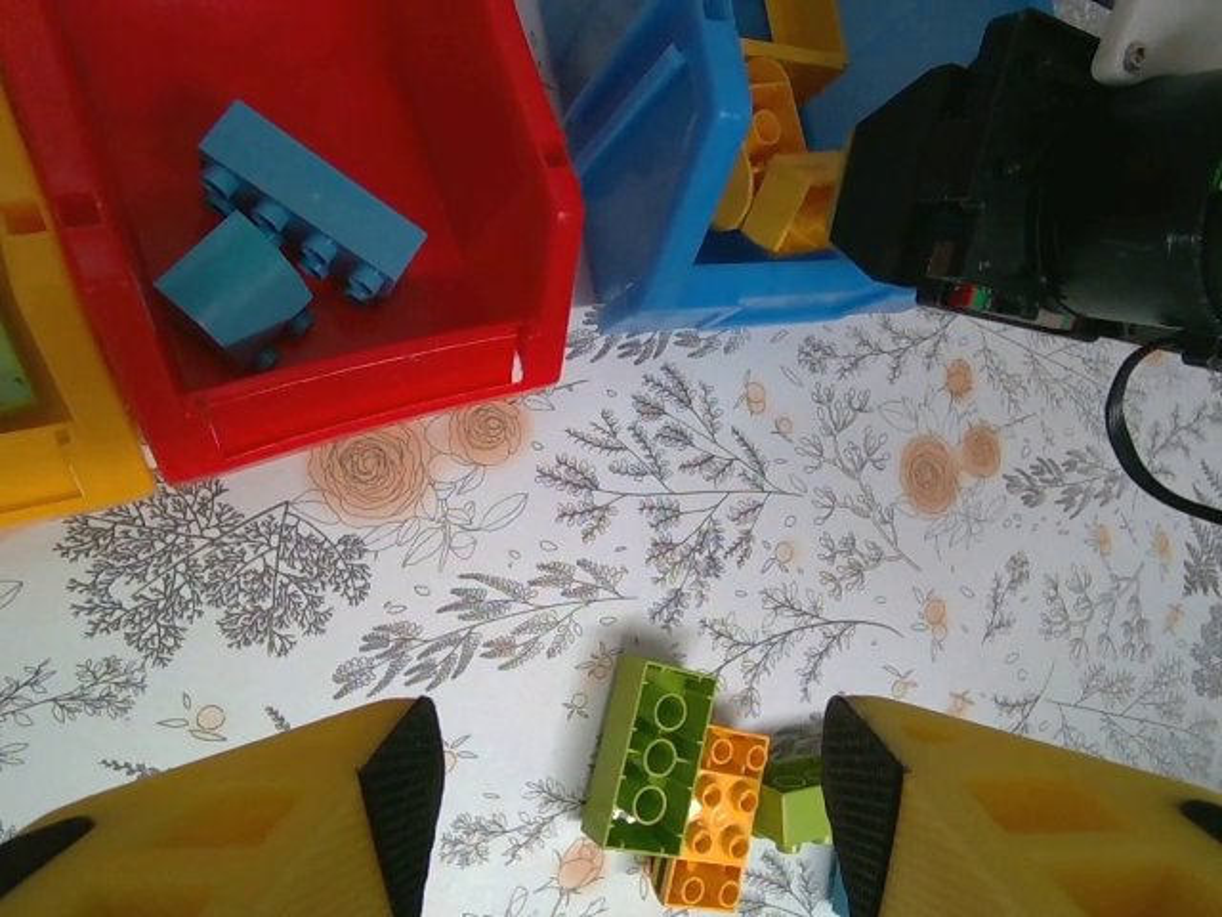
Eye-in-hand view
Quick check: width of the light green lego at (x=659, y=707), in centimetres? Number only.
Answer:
3.5
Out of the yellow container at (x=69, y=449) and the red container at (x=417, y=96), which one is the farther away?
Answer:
red container
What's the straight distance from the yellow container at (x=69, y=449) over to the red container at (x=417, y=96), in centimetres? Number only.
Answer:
16.1
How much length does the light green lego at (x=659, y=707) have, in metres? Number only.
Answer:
0.063
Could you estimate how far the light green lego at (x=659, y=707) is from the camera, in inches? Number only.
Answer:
10.6
